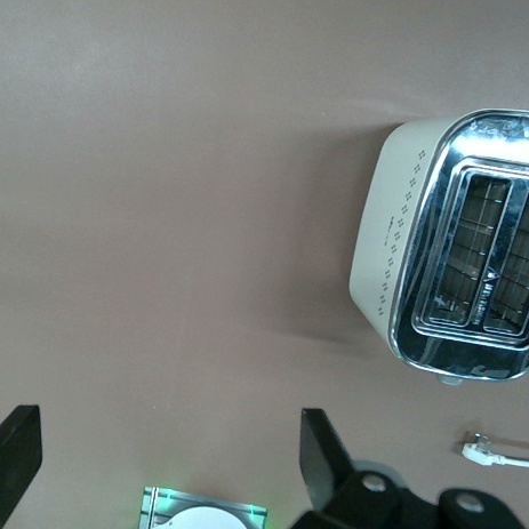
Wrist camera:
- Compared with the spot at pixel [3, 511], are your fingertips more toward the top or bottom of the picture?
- top
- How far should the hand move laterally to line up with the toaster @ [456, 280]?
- 25.7 cm to the right
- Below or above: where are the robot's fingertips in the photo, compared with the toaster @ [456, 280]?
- below
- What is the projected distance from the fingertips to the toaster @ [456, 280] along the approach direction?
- 26.1 cm
